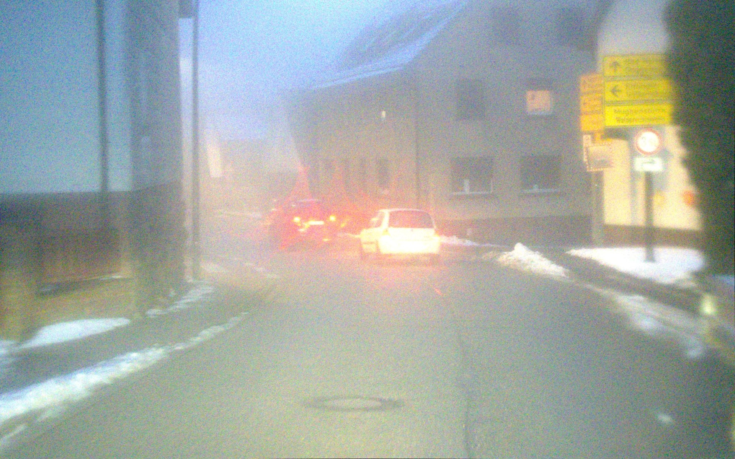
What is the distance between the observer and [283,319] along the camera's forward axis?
56.7 feet

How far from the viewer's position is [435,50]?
49.4 metres

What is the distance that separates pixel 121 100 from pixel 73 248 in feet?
5.96

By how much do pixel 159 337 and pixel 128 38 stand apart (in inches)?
146

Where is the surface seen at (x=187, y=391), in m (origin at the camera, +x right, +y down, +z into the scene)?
(-1.43, 1.34, 10.56)

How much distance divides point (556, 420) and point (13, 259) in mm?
6201

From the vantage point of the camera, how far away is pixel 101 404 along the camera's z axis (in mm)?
9772

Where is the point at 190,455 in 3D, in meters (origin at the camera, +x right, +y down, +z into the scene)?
(-1.05, 1.38, 7.91)

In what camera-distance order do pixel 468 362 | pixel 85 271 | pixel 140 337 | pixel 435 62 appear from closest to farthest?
pixel 468 362, pixel 140 337, pixel 85 271, pixel 435 62

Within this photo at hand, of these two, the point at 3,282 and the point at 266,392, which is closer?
the point at 266,392

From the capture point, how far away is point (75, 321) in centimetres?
1395

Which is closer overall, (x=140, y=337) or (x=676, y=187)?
(x=140, y=337)

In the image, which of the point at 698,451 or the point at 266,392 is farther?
the point at 266,392

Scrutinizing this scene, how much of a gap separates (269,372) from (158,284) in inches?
238

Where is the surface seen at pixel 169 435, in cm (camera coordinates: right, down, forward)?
(-127, 136, 851)

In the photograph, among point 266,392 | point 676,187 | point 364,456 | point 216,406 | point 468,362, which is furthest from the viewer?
point 676,187

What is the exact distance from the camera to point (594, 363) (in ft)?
43.0

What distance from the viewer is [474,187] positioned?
50198 millimetres

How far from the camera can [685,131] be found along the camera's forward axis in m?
27.8

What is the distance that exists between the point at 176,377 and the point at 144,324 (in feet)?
13.7

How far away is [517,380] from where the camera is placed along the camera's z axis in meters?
11.6

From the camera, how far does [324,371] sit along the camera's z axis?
11.9 meters

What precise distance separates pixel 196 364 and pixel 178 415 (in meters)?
3.08
